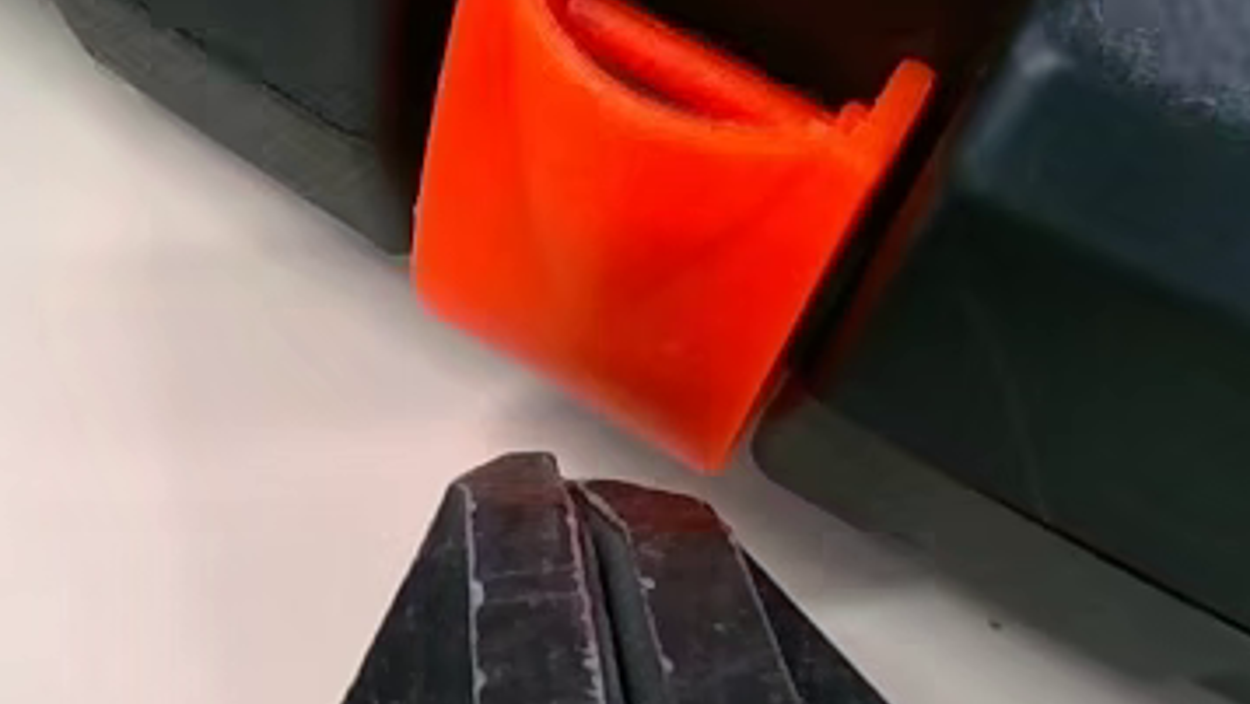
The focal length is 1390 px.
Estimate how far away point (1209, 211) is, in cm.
6.9
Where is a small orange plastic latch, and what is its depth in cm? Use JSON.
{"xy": [639, 211], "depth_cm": 8.6}
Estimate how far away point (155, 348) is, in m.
0.135
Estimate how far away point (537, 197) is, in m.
0.090
